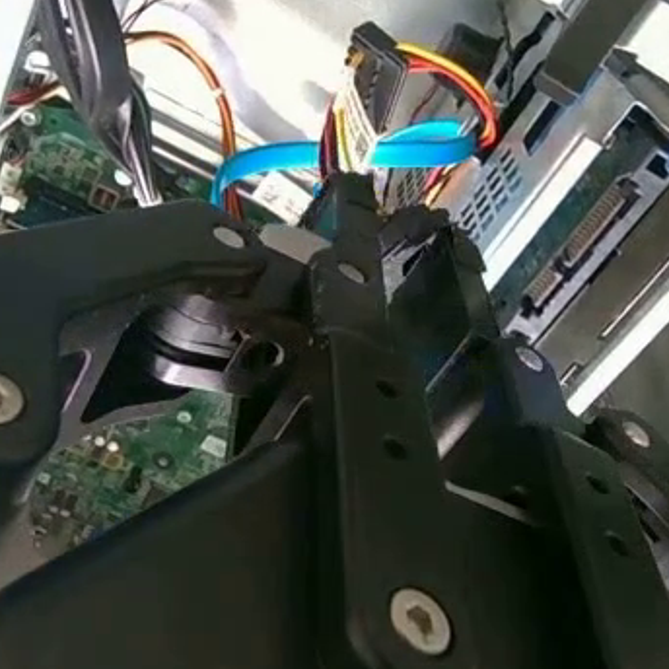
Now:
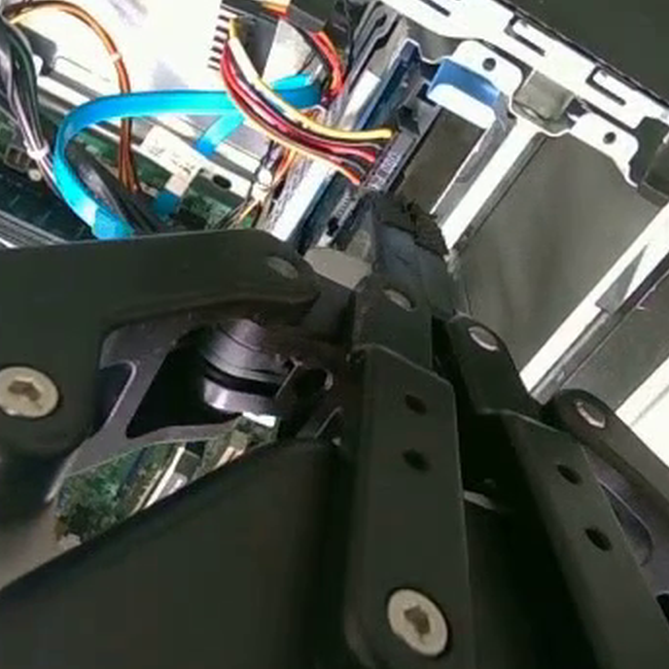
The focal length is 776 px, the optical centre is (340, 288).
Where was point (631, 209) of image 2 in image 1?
out of view
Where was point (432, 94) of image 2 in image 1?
out of view
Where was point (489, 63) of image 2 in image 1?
out of view
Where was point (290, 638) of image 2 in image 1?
on the gripper
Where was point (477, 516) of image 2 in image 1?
on the gripper
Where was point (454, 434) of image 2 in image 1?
on the gripper
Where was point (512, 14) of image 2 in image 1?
out of view
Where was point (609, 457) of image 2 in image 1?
on the gripper
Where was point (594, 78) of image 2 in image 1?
out of view
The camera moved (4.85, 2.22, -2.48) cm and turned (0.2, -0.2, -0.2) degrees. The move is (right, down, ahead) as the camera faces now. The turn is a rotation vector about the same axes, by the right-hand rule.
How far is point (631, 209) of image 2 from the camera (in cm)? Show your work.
In image 1: out of view, so can't triangulate
Depth: about 24.1 cm
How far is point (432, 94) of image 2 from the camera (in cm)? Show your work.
In image 1: out of view, so can't triangulate
Depth: about 18.4 cm
